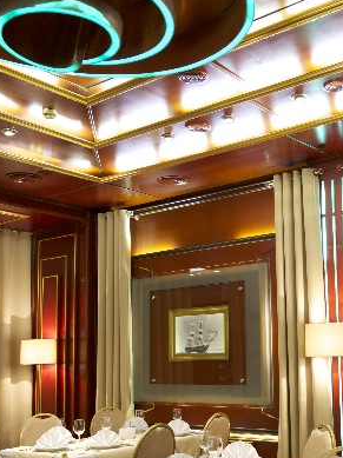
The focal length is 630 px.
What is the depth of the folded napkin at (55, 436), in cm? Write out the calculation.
Opposite edges: (34, 445), (72, 436)
Physical size ≈ 29.1 cm
Size in pixels = √((72 - 34)² + (445 - 436)²) = 39 px
Depth = focal length · physical size / size in pixels = 630 · 29.1 / 39 = 470.1 cm
